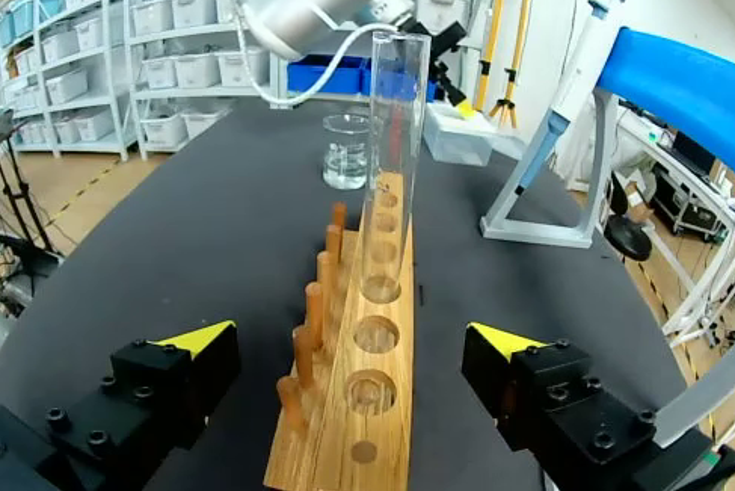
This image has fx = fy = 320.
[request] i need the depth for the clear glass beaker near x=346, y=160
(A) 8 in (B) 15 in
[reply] (B) 15 in
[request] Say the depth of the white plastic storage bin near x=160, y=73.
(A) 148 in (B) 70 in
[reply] (B) 70 in
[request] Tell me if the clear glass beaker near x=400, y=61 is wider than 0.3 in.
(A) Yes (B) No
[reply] (A) Yes
